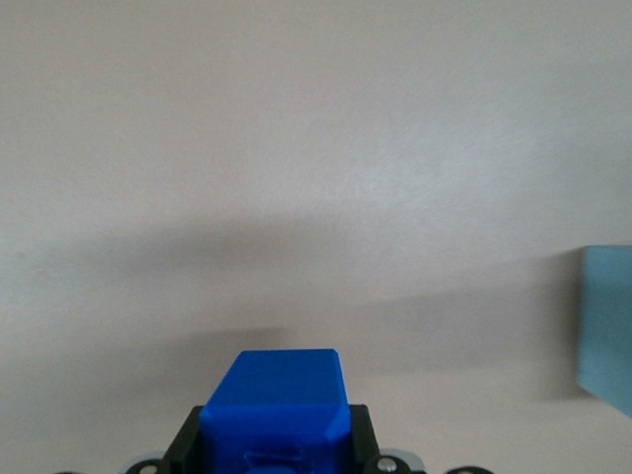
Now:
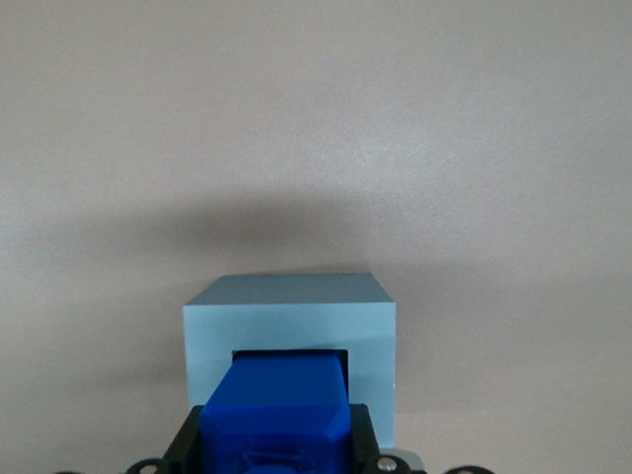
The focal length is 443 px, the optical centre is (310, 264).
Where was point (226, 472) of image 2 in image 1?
moved
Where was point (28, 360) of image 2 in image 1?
[385, 335]
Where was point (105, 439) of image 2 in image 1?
[453, 410]
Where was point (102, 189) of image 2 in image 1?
[470, 171]
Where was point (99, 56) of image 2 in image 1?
[476, 49]
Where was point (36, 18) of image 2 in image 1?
[421, 16]
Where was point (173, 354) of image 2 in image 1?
[525, 326]
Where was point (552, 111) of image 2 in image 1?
out of view
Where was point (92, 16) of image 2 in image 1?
[472, 13]
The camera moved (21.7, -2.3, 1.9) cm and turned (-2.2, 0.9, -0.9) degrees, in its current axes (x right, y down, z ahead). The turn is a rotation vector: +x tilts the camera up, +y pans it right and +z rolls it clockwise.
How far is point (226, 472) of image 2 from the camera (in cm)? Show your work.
Same point in image 1: it moved, so can't triangulate
Estimated depth ≈ 12.7 cm
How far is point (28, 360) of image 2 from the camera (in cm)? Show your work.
Same point in image 1: (385, 335)
Lens distortion: small
With the camera's turn undone = (385, 335) rotated by (2.2, -0.9, 0.9) degrees = (376, 319)
Shift in x = 376 − 28 = 348 px
Pixels from centre = 376 − 310 = 66 px
Depth = (focal length × move right − pixels from centre × move ahead) / shift = (443 × 21.7 − 66 × 1.9) / 348 = (9613.1 − 125.4) / 348 = 9487.7 / 348 = 27.3 cm
